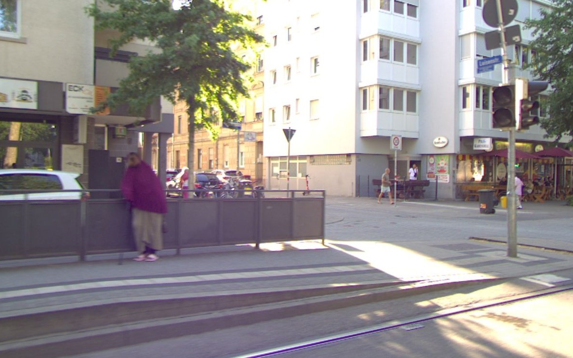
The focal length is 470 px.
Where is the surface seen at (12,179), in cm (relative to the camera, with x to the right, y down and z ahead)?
(-580, 2, 950)

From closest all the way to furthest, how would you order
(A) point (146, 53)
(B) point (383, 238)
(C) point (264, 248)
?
(C) point (264, 248) < (B) point (383, 238) < (A) point (146, 53)

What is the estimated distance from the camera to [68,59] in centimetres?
1410

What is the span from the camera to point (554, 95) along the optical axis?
24591 millimetres

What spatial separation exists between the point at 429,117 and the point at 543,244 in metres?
18.6

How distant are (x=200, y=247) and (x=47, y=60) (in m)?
9.73

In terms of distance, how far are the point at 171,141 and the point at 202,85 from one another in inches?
1475

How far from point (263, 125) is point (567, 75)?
18717mm

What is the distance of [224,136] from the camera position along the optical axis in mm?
40117

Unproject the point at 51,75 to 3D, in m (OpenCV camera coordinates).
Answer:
(-7.23, -3.05, 13.82)

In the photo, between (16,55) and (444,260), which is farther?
(16,55)

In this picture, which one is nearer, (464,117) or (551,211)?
(551,211)

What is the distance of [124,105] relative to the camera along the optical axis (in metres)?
12.9

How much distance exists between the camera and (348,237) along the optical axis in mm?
10046

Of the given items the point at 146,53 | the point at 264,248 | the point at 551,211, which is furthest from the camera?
the point at 551,211

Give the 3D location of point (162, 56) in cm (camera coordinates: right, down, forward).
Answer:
(-305, -289, 1131)

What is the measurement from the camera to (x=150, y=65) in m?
11.6

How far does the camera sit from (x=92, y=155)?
14.7m

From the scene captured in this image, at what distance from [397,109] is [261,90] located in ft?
37.4

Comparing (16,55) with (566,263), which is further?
(16,55)

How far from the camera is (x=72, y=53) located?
46.4ft

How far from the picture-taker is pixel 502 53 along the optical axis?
9296mm

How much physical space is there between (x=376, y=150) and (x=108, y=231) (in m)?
23.8
